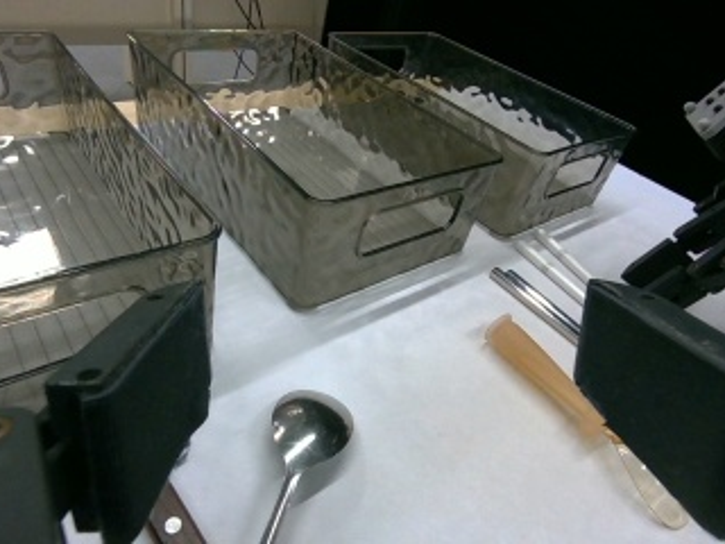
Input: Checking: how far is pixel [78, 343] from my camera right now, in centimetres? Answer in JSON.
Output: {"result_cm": 23.4}
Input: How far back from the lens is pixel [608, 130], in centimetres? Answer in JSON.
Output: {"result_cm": 44.1}
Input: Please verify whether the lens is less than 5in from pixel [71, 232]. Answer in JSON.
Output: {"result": false}
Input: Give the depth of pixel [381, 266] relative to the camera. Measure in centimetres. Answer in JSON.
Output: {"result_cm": 30.5}
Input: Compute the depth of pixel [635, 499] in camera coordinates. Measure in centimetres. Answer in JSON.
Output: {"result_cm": 23.3}
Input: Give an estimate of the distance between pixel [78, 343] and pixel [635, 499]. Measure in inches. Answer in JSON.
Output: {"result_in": 10.9}
